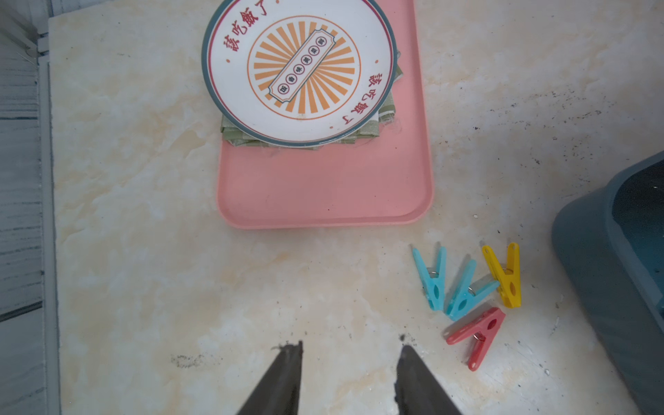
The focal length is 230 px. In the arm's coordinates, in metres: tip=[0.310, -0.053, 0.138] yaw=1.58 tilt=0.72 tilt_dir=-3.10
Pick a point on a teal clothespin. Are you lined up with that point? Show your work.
Teal clothespin: at (432, 281)
Spot straight below the gripper: (343, 312)
Offset right in the picture ≈ 0.081 m
Offset up in the picture ≈ 0.025 m
Picture right, in the arm's axes = (cos(yaw), sin(yaw)) = (cos(1.58), sin(1.58)) = (-0.009, 1.000)
Picture up, in the arm's axes = (-sin(yaw), cos(yaw)) = (-1.000, -0.009)
Move = offset right × picture right + offset up × picture up = 0.081 × (-0.009, 1.000) + 0.025 × (-1.000, -0.009) = (-0.026, 0.081) m
New position = tip + move = (0.310, -0.053) + (-0.026, 0.081) = (0.284, 0.028) m
Distance to move = √((-0.026)² + 0.081²) = 0.085 m
Lined up (within 0.02 m)? 0.085 ≥ 0.02, so no
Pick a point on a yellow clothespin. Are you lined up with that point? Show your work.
Yellow clothespin: at (508, 275)
Spot straight below the gripper: (343, 312)
Offset right in the picture ≈ 0.149 m
Offset up in the picture ≈ 0.031 m
Picture right, in the arm's axes = (cos(yaw), sin(yaw)) = (cos(1.58), sin(1.58)) = (-0.009, 1.000)
Picture up, in the arm's axes = (-sin(yaw), cos(yaw)) = (-1.000, -0.009)
Move = offset right × picture right + offset up × picture up = 0.149 × (-0.009, 1.000) + 0.031 × (-1.000, -0.009) = (-0.032, 0.149) m
New position = tip + move = (0.310, -0.053) + (-0.032, 0.149) = (0.278, 0.096) m
Distance to move = √((-0.032)² + 0.149²) = 0.152 m
Lined up (within 0.02 m)? 0.152 ≥ 0.02, so no
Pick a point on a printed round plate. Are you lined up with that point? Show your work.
Printed round plate: at (301, 59)
Spot straight below the gripper: (343, 312)
Offset right in the picture ≈ -0.045 m
Offset up in the picture ≈ 0.246 m
Picture right, in the arm's axes = (cos(yaw), sin(yaw)) = (cos(1.58), sin(1.58)) = (-0.009, 1.000)
Picture up, in the arm's axes = (-sin(yaw), cos(yaw)) = (-1.000, -0.009)
Move = offset right × picture right + offset up × picture up = -0.045 × (-0.009, 1.000) + 0.246 × (-1.000, -0.009) = (-0.246, -0.047) m
New position = tip + move = (0.310, -0.053) + (-0.246, -0.047) = (0.064, -0.100) m
Distance to move = √((-0.246)² + (-0.047)²) = 0.250 m
Lined up (within 0.02 m)? 0.250 ≥ 0.02, so no
